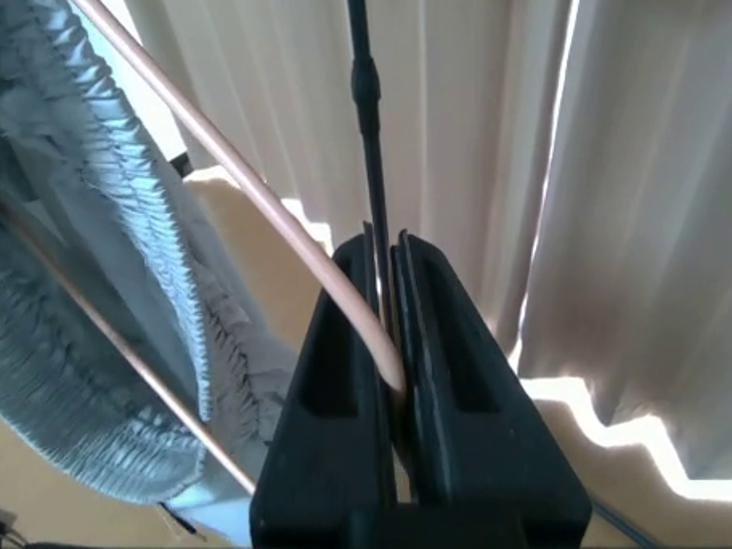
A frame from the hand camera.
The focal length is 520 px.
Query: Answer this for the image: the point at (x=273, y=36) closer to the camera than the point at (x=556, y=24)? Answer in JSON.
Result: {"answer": false}
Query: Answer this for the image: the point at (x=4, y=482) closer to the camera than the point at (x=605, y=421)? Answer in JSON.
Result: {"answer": false}
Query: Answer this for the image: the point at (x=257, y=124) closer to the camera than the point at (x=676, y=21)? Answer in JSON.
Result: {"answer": false}
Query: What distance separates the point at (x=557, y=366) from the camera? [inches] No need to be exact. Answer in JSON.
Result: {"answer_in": 45}
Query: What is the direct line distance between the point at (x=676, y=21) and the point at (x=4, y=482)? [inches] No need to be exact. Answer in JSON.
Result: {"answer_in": 66}
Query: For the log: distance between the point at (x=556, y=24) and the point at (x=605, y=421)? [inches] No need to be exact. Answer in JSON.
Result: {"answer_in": 33}
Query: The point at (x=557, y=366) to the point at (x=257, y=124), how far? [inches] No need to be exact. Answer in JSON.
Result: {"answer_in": 35}
